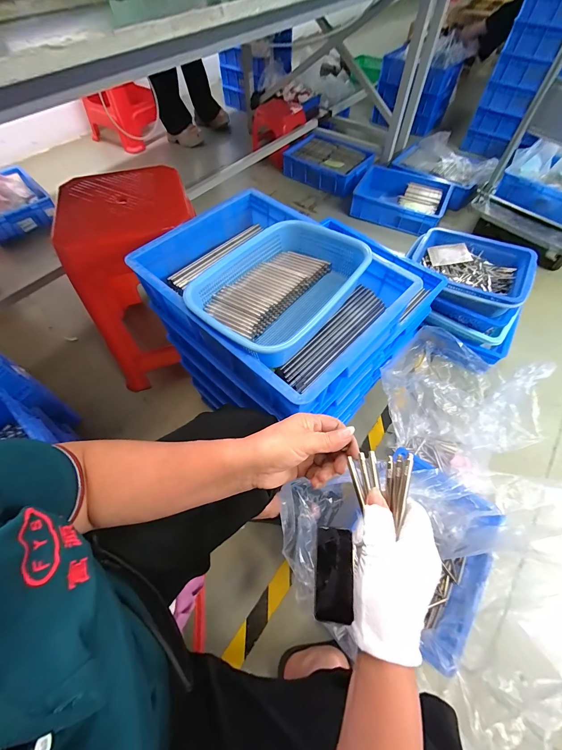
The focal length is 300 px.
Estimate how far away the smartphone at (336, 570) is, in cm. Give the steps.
Edge pixels: (334, 527), (334, 623)
Real size across the line of sight ≈ 19.6 cm
Size in pixels = 623 - 527 = 96 px
Distance from the camera = focal length * real size / size in pixels = 300 * 19.6 / 96 = 61.2 cm
